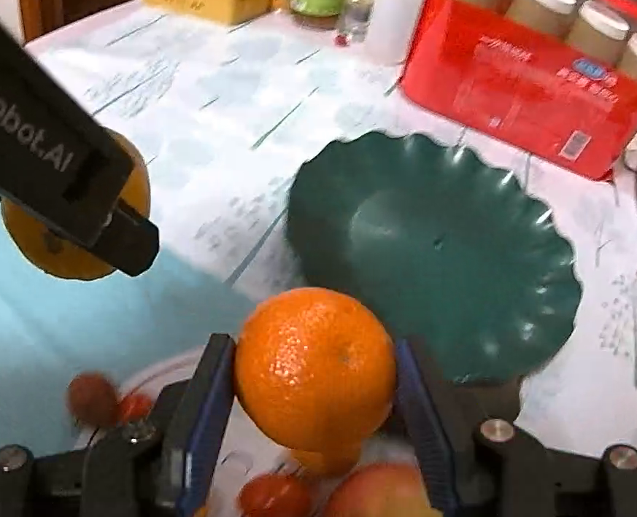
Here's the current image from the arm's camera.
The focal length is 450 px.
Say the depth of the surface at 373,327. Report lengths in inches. Approx. 4.5 in
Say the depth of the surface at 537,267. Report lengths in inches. Approx. 13.3 in
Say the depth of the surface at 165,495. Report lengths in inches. Approx. 2.5 in
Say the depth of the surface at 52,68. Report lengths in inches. Approx. 16.7 in
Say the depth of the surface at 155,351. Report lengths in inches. Approx. 9.9 in
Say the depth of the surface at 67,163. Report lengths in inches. Approx. 2.4 in
